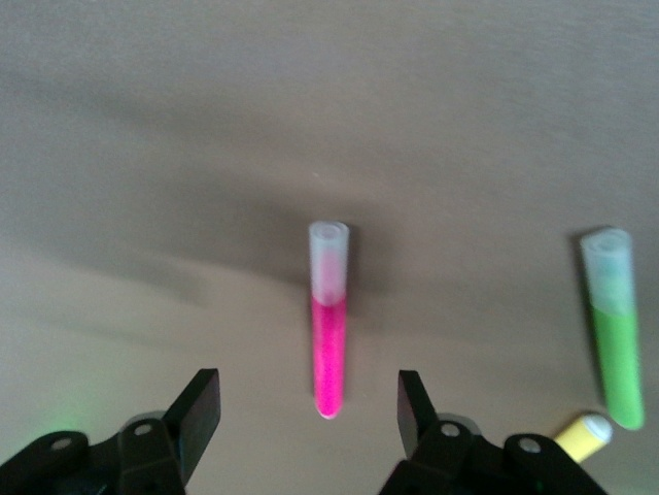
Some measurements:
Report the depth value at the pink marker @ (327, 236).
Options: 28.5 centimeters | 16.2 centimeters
16.2 centimeters
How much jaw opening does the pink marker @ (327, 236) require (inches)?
0.6 inches
